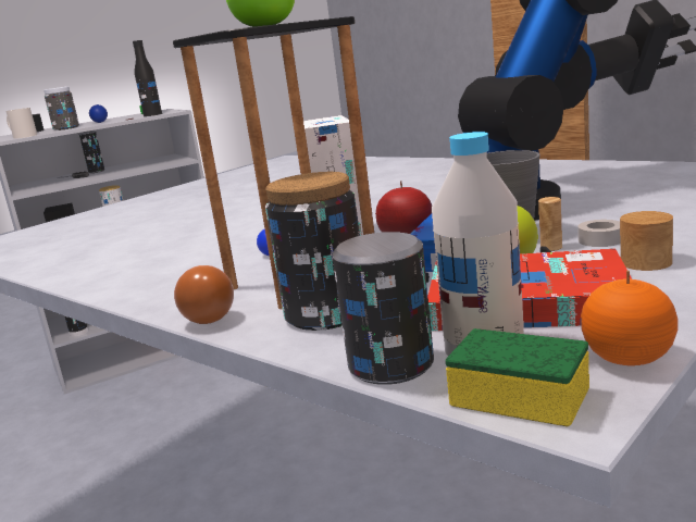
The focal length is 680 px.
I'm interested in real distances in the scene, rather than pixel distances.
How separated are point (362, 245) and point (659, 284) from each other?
1.069 ft

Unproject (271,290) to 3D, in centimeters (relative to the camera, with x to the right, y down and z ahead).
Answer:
(-9.1, 3.5, 81.2)

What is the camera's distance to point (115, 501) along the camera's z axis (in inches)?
63.26

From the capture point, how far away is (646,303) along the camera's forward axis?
50.6 cm

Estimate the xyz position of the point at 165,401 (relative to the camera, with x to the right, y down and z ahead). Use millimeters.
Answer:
(-546, 422, 2053)

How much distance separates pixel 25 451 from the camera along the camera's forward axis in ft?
6.163

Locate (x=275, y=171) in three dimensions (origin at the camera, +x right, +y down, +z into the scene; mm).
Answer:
(-171, -212, 1615)

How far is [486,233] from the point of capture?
53.3cm

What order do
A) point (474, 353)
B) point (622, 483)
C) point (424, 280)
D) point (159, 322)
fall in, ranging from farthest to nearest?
point (159, 322) > point (424, 280) > point (474, 353) > point (622, 483)

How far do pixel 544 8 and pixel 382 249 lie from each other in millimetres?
567

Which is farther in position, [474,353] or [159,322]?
[159,322]

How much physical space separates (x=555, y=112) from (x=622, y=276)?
36.7 cm

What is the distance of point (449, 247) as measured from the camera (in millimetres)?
548

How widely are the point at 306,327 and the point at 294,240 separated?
9.1 cm

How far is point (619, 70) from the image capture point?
3.488ft

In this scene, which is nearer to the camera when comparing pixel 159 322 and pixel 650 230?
pixel 650 230

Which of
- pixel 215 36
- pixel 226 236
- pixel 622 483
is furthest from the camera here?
pixel 226 236

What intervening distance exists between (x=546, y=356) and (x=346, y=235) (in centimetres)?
24.3

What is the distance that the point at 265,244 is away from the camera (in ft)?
3.043

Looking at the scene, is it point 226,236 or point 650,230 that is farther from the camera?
point 226,236

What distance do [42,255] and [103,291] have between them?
0.985 feet

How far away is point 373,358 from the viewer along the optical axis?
1.800ft

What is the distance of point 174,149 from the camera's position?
8.088 ft
